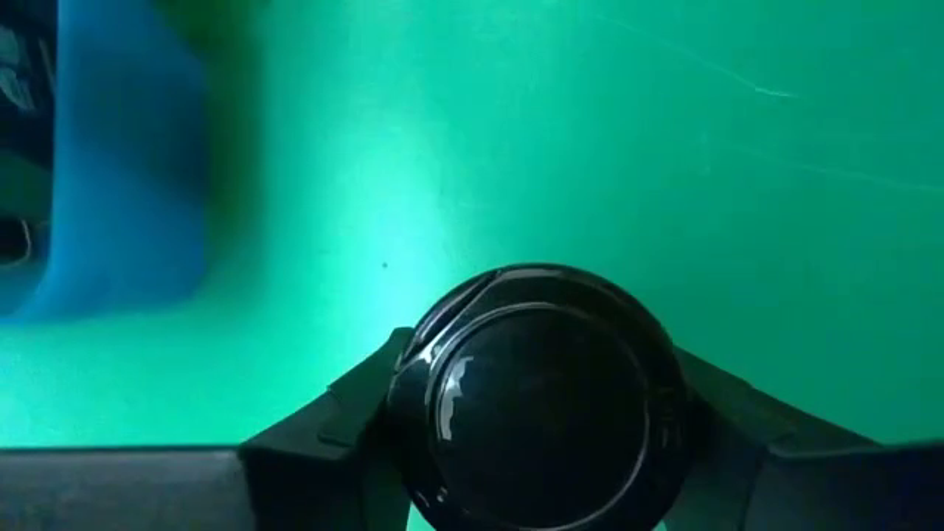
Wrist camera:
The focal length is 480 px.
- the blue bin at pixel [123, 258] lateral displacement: left: 4.8 in
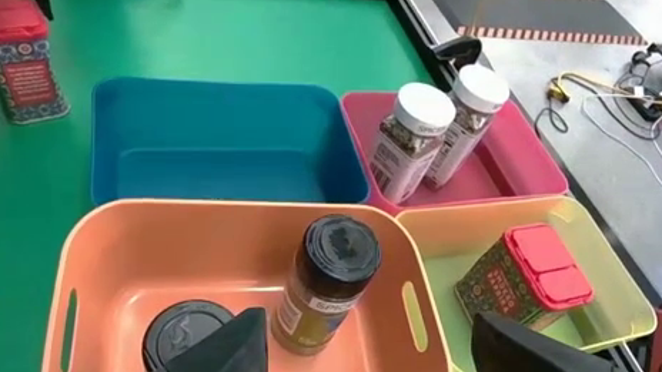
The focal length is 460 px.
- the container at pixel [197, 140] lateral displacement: left: 4.9 in
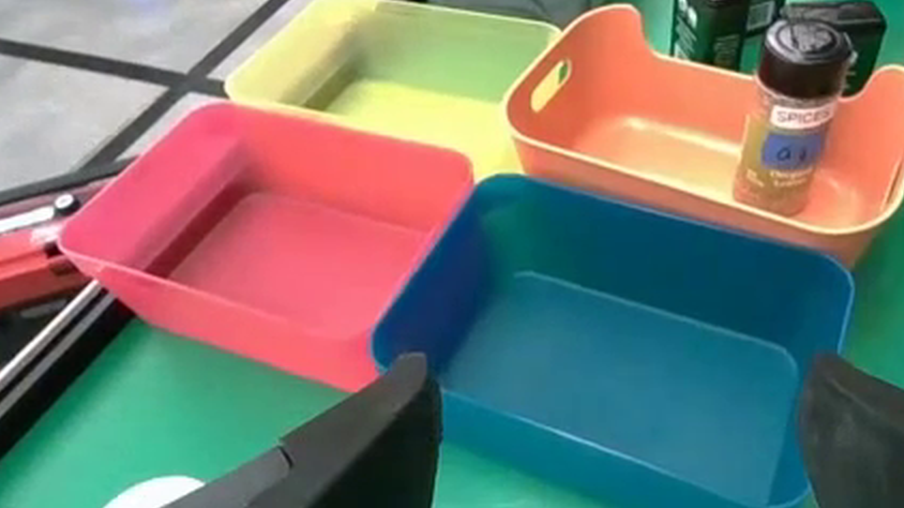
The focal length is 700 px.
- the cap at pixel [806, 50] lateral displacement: right: 4.5 in
